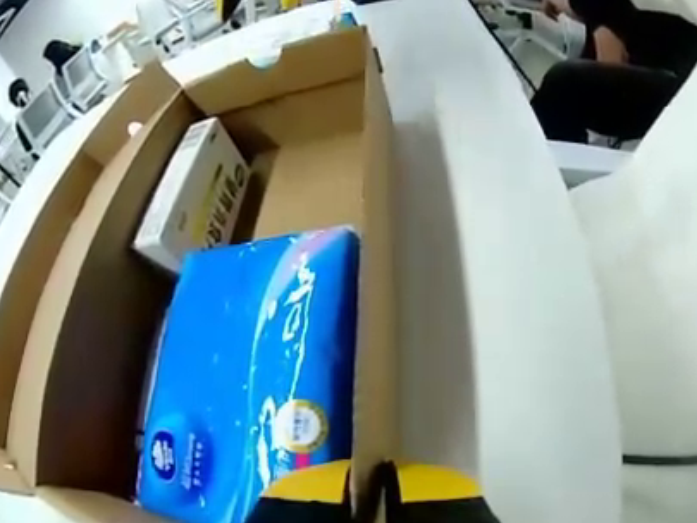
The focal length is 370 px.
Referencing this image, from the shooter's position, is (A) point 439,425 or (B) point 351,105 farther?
(B) point 351,105

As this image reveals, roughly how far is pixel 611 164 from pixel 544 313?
0.305 m

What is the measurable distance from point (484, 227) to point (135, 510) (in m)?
0.235

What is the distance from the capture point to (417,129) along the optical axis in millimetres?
264

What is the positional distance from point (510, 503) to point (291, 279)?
142mm

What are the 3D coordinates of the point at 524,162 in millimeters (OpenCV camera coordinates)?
(118, -70, 222)

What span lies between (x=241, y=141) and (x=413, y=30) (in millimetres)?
255

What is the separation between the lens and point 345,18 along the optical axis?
1.118ft

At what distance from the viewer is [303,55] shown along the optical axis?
231mm

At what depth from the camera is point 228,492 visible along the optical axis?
0.354ft

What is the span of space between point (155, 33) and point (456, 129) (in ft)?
7.766

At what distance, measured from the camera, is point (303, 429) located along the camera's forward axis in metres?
0.115

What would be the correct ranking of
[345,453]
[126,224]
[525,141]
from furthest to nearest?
[525,141] > [126,224] > [345,453]

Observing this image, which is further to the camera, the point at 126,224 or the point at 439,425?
the point at 126,224

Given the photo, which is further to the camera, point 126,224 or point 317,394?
point 126,224

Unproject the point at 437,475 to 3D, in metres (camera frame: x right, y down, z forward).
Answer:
(0.024, 0.057, 0.083)

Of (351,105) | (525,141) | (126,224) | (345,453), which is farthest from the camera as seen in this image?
(351,105)

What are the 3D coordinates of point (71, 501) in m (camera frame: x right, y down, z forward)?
(-0.123, 0.098, 0.096)

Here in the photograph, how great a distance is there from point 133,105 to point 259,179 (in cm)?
14.5

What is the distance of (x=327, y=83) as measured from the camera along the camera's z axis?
249 mm

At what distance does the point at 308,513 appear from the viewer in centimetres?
7.0

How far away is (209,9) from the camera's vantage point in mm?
1535

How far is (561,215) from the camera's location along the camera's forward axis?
194 millimetres
